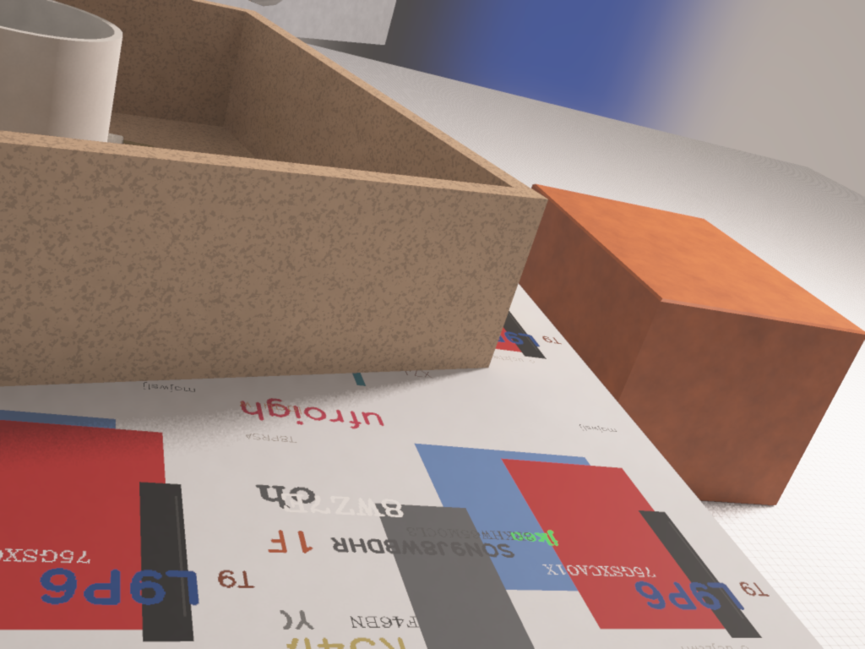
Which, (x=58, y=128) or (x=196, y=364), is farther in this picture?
(x=58, y=128)

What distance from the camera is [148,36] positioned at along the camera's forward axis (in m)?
0.529

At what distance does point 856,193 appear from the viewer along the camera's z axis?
5744 mm

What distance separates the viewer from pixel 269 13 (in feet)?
15.595

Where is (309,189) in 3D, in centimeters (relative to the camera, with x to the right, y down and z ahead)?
(-3.9, -4.3, 29.3)

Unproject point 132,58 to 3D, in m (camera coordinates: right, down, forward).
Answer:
(-0.174, -0.154, 0.530)

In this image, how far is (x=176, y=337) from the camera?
0.295 metres

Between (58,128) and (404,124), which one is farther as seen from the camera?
(404,124)

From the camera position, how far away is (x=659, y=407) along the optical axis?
1.530m

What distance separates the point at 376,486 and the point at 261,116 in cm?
31.6

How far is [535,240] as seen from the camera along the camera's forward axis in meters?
1.830

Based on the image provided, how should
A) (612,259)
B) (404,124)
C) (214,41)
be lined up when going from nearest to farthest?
(404,124)
(214,41)
(612,259)

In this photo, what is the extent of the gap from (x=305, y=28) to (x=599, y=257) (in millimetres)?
3866

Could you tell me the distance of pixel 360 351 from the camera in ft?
1.111

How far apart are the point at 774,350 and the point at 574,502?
134.6cm

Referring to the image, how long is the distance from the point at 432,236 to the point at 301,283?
2.03 inches

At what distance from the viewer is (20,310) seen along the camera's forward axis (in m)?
0.263

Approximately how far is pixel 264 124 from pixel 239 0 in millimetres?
4366

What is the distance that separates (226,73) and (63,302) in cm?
33.0

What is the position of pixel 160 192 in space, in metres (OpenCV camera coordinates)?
(-0.079, -0.039, 0.268)

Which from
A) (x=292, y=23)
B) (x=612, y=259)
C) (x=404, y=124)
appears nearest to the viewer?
(x=404, y=124)

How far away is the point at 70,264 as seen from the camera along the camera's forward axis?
0.264m

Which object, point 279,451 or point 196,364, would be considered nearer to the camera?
point 279,451
